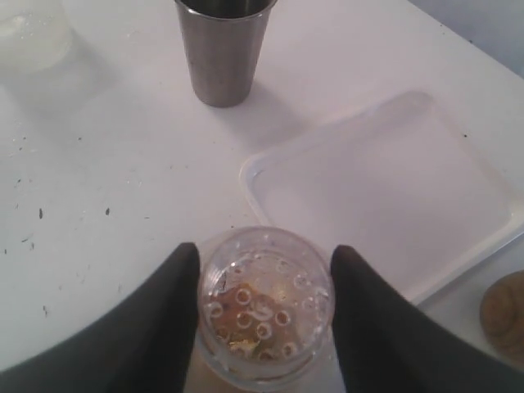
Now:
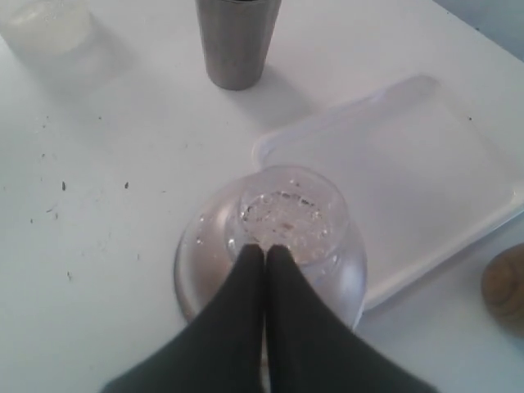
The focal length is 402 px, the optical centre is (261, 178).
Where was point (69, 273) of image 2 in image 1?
[44, 309]
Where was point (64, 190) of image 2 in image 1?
[41, 218]
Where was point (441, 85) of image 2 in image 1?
[435, 101]
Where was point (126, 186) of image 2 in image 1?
[107, 212]
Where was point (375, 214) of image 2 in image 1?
[369, 239]
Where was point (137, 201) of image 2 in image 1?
[119, 227]
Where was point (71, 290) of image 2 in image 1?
[47, 327]
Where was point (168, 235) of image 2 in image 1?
[151, 264]
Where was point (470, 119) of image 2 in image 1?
[465, 136]
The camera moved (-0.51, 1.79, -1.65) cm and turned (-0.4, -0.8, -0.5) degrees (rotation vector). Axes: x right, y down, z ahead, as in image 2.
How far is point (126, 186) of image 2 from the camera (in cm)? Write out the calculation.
Same point in image 1: (107, 212)
Lens distortion: small
With the camera's turn undone = (107, 212) rotated by (0.4, 0.8, 0.5) degrees = (113, 208)
Parallax in y = 208 - 186 = 22 px
Pixels from centre = 208 - 178 = 30 px
Depth = (focal length * move down - pixels from centre * move ahead) / parallax = (402 * 1.79 - 30 * (-1.65)) / 22 = (719.58 - (-49.5)) / 22 = 769.08 / 22 = 35.0 cm
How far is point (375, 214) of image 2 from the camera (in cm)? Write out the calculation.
Same point in image 1: (369, 239)
Lens distortion: small
With the camera's turn undone = (369, 239) rotated by (0.4, 0.8, 0.5) degrees = (374, 237)
Parallax in y = 237 - 214 = 23 px
Pixels from centre = 237 - 178 = 59 px
Depth = (focal length * move down - pixels from centre * move ahead) / parallax = (402 * 1.79 - 59 * (-1.65)) / 23 = (719.58 - (-97.35)) / 23 = 816.93 / 23 = 35.5 cm
